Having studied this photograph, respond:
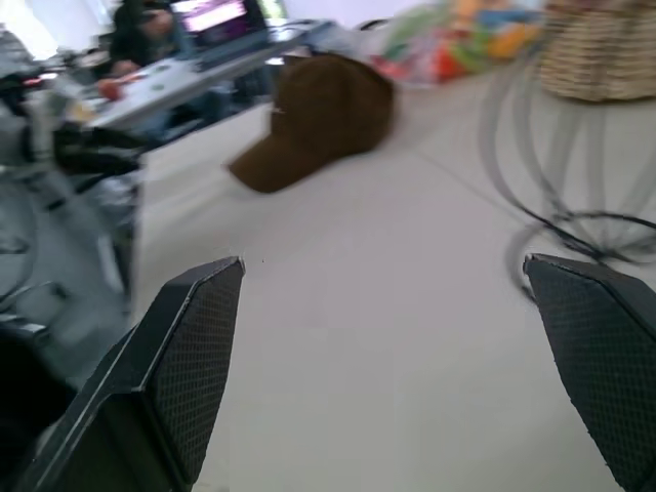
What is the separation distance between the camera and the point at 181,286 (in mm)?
76

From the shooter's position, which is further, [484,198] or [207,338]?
[484,198]

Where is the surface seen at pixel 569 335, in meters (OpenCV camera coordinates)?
(0.052, 0.019, 0.084)

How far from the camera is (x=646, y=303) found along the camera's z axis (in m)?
0.07

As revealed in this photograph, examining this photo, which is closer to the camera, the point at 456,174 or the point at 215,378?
the point at 215,378

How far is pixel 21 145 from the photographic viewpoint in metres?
0.44

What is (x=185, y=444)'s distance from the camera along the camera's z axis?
0.07 m

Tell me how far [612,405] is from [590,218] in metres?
0.31

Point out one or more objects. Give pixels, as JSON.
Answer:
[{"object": "stand", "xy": [575, 174]}, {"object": "cap", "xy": [323, 118]}]

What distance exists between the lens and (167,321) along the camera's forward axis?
0.219 ft

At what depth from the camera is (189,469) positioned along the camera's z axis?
0.07 metres

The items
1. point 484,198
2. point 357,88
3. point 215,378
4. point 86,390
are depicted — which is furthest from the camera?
point 357,88

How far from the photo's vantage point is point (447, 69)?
24.61 inches

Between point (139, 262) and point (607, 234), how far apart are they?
51.2 cm

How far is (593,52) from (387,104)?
0.24 m

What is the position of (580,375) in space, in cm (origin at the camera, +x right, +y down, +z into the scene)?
(5.2, 2.6, 8.0)

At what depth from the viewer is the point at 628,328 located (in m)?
0.07
